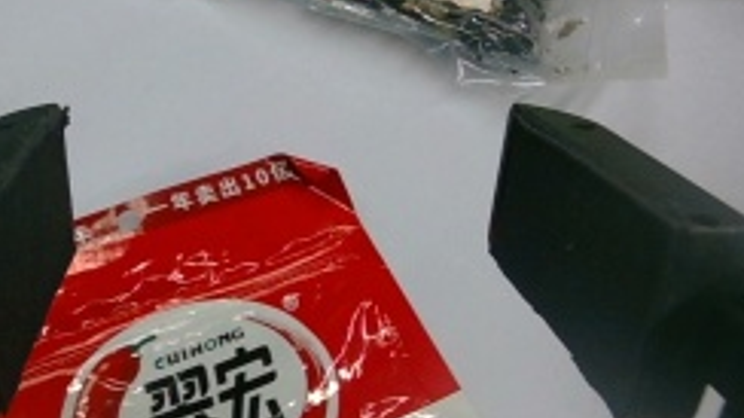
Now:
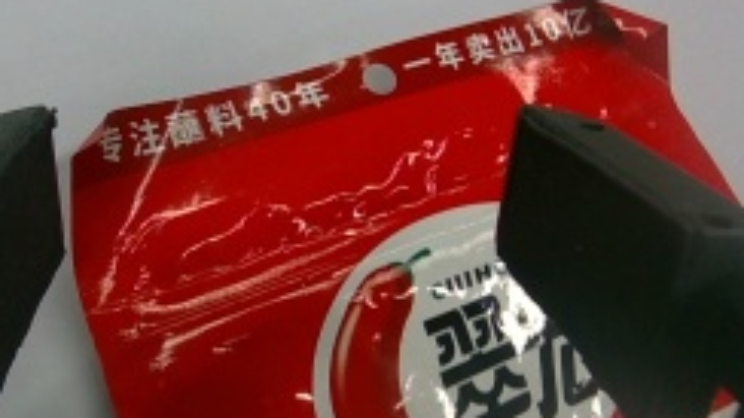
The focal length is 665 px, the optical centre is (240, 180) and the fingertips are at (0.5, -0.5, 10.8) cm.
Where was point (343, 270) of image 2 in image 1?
[88, 352]
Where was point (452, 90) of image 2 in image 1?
[183, 225]
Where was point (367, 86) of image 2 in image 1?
[119, 227]
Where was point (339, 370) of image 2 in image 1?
out of view
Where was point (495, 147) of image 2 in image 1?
[214, 262]
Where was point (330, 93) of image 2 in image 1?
[92, 232]
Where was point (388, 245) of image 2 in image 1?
[124, 334]
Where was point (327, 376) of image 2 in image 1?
out of view
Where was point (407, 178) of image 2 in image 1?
[144, 288]
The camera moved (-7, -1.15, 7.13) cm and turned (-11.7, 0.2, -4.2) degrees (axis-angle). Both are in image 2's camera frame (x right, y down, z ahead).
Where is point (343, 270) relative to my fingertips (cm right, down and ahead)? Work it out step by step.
In image 1: (88, 352)
Lens distortion: small
With the camera's turn undone = (88, 352) rotated by (11.7, -0.2, 4.2) degrees = (83, 202)
Parallax in x = 83 - 343 = -260 px
Pixels from centre = 83 - 240 = -157 px
Depth = (focal length * move right - pixels from centre * move ahead) / parallax = (665 * (-7) - (-157) * 7.13) / (-260) = (-4655 - (-1119.41)) / (-260) = -3535.59 / (-260) = 13.6 cm
Right of the camera = (x - centre x) * depth / focal length = (343 - 240) * 13.6 / 665 = 2.1 cm
Down from the camera = (y - centre y) * depth / focal length = (270 - 180) * 13.6 / 665 = 1.8 cm
Offset = (right, down, depth) - fingertips = (2.1, 1.8, 13.6) - (0.5, -0.5, 10.8) = (1.6, 2.3, 2.8) cm
If I closed now, would that point be between the fingertips? no
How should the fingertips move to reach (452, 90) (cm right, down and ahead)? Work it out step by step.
In image 1: (183, 225)
Lens distortion: small
With the camera's turn undone = (183, 225) rotated by (11.7, -0.2, 4.2) degrees = (182, 84)
Parallax in x = 182 - 452 = -270 px
Pixels from centre = 182 - 240 = -58 px
Depth = (focal length * move right - pixels from centre * move ahead) / parallax = (665 * (-7) - (-58) * 7.13) / (-270) = (-4655 - (-413.54)) / (-270) = -4241.46 / (-270) = 15.7 cm
Right of the camera = (x - centre x) * depth / focal length = (452 - 240) * 15.7 / 665 = 5.0 cm
Down from the camera = (y - centre y) * depth / focal length = (90 - 180) * 15.7 / 665 = -2.1 cm
Offset = (right, down, depth) - fingertips = (5.0, -2.1, 15.7) - (0.5, -0.5, 10.8) = (4.5, -1.6, 4.9) cm
If I closed now, would that point be between the fingertips? no
